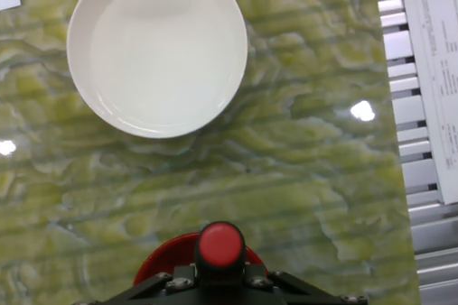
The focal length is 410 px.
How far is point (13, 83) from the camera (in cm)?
49.6
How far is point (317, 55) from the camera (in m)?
0.499
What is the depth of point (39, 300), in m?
0.511
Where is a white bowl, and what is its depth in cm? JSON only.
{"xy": [157, 50], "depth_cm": 47.5}
